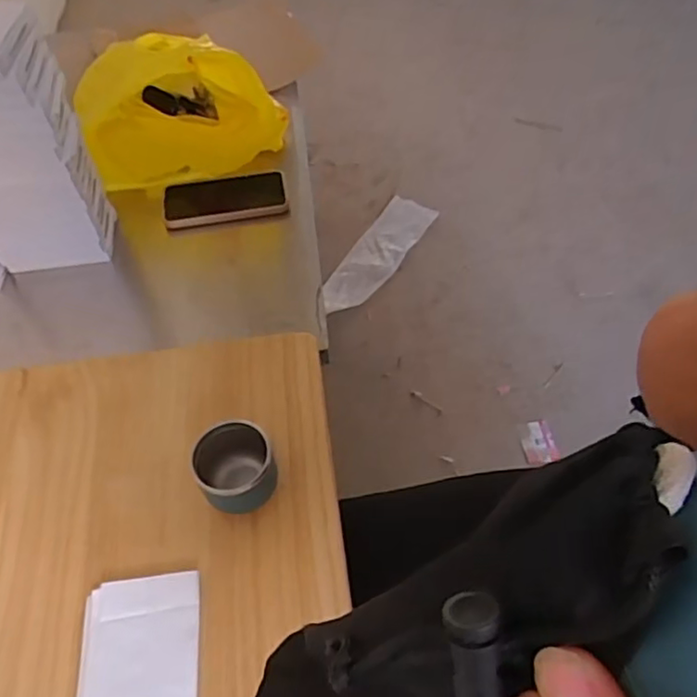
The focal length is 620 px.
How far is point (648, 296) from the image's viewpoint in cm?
138.4

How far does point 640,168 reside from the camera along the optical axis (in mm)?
1561

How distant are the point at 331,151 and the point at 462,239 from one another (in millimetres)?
454

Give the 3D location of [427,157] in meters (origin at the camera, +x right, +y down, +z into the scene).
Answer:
(0.218, -0.526, 1.698)

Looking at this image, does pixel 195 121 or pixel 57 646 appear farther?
pixel 195 121

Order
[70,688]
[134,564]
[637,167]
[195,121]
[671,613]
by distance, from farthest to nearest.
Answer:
[637,167] > [195,121] > [134,564] > [70,688] > [671,613]

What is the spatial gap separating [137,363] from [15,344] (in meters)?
0.192

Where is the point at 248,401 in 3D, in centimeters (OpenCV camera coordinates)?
(-9.6, 5.1, 59.5)

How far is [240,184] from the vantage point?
0.863 meters

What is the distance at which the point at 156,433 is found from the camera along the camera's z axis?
56.7cm

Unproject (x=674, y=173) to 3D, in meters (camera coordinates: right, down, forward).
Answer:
(0.781, -0.419, 1.482)

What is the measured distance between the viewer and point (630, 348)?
1.258 m

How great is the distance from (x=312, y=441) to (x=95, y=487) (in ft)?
0.636

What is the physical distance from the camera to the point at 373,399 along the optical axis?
1.206m

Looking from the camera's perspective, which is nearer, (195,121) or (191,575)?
(191,575)

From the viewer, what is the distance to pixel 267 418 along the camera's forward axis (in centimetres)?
58.6

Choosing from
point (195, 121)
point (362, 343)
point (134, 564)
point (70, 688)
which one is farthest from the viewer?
point (362, 343)

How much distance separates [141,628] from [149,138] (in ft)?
2.429

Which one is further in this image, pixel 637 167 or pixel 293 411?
pixel 637 167

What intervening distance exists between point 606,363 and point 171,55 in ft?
3.154

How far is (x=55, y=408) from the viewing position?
58.7 centimetres

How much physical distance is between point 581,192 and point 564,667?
1581mm

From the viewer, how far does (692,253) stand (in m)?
1.450
